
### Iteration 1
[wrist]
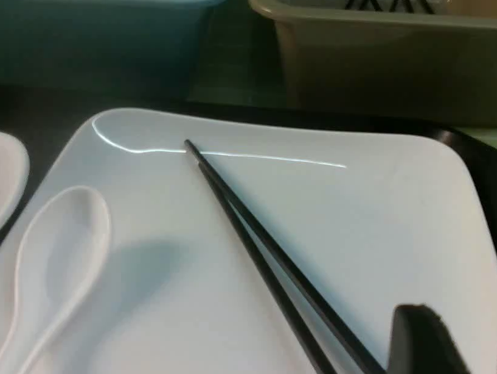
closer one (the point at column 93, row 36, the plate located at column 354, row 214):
The plate located at column 354, row 214

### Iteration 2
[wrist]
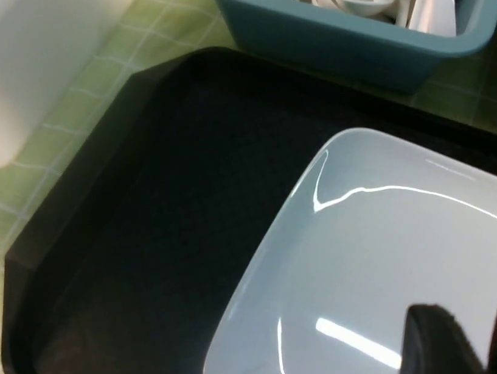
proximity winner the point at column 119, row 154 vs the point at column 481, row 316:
The point at column 481, row 316
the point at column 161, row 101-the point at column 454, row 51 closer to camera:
The point at column 454, row 51
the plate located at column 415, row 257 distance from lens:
387 mm

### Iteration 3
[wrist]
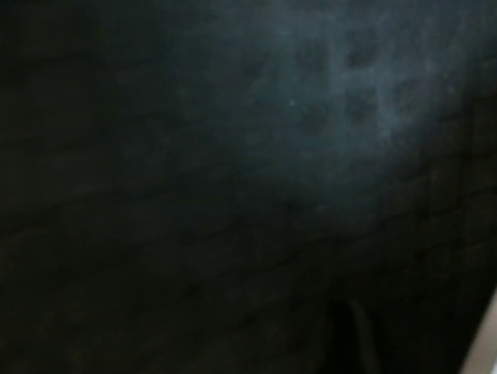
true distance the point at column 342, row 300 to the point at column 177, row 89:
56 mm
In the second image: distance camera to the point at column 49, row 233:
387 mm
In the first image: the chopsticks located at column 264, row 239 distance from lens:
297 mm
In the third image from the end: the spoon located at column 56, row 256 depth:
291 mm
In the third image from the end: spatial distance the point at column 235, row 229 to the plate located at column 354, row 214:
71 mm
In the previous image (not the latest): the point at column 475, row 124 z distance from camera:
445 mm
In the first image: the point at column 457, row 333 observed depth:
253 mm
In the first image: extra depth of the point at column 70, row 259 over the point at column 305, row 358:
43 mm
